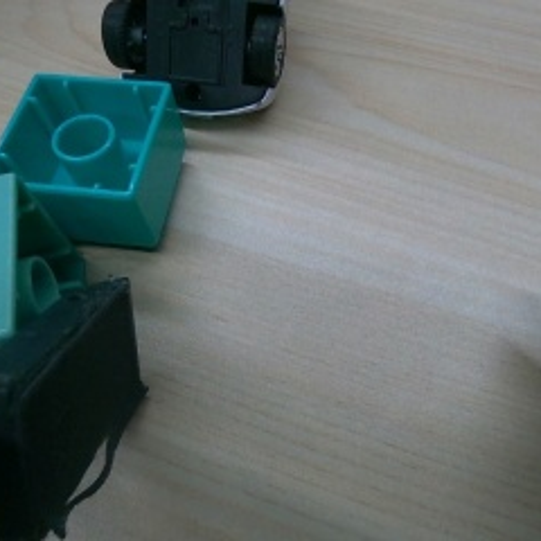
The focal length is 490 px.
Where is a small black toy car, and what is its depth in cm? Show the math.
Pixel: (204, 46)
Endpoints: (109, 58), (282, 58)
Size in the image = 282 - 109 = 173 px
True size ≈ 4.4 cm
Distance from the camera = focal length × true size / size in the image = 490 × 4.4 / 173 = 12.5 cm
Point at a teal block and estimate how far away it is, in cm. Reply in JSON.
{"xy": [91, 145], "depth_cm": 10.9}
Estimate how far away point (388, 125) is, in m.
0.134
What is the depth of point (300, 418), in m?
0.097
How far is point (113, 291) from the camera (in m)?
0.078
